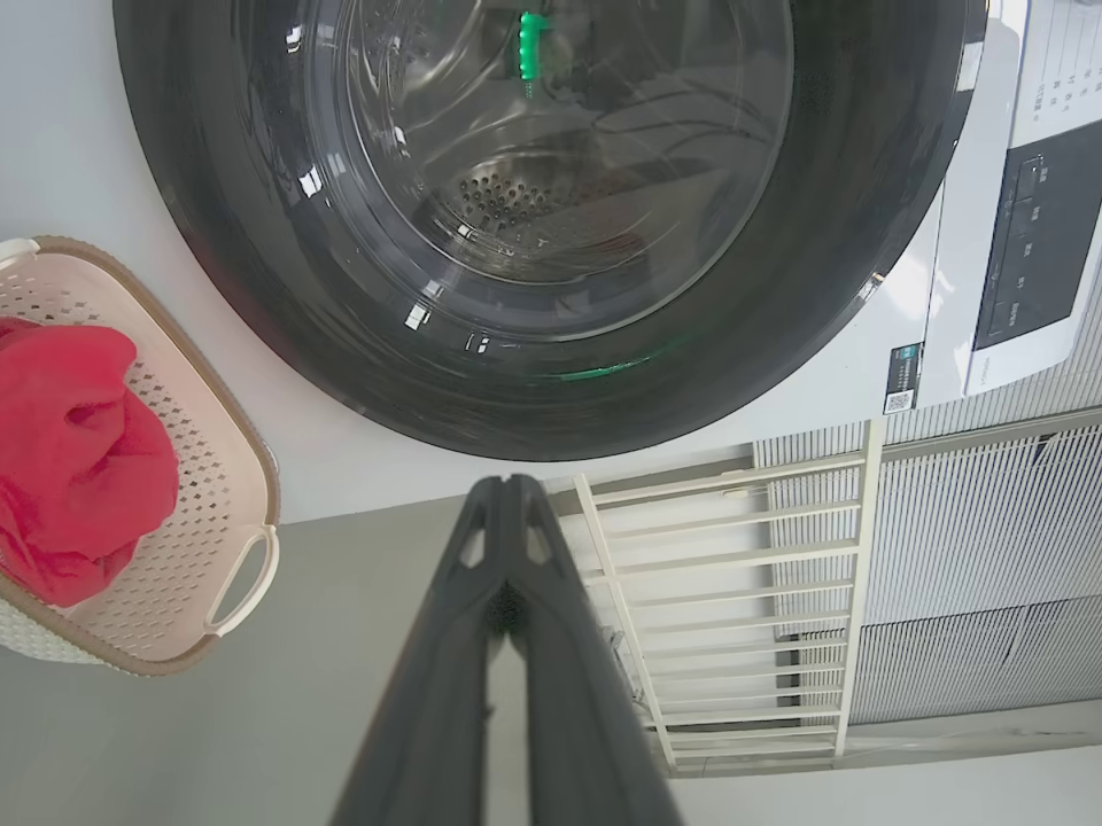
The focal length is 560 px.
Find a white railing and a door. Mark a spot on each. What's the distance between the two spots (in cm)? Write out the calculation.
White railing: pixel (734, 595), depth ≈ 187.0 cm
Door: pixel (230, 230), depth ≈ 38.2 cm
Offset in the image plane ≈ 116.6 cm
Depth offset = 187.0 - 38.2 = 148.8 cm
Distance = √(offset in the image plane² + depth offset²) = √(116.6² + 148.8²) = 189.0 cm
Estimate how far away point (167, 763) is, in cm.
54.5
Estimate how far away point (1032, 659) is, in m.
2.040
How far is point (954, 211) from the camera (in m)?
0.358
